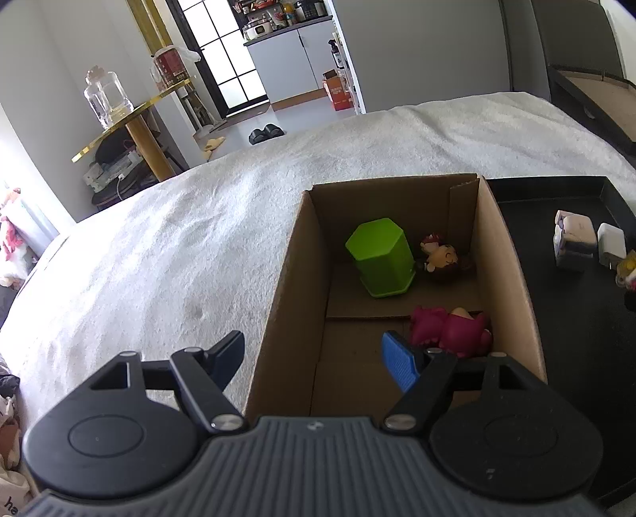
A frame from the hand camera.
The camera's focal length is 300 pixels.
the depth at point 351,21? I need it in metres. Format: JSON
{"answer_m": 0.995}
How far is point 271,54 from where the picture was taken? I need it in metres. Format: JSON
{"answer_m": 1.980}
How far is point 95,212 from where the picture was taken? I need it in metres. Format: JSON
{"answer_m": 1.231}
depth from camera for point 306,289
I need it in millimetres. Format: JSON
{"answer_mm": 209}
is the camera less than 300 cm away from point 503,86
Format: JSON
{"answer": true}
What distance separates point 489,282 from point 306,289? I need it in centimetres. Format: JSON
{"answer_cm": 13.3}
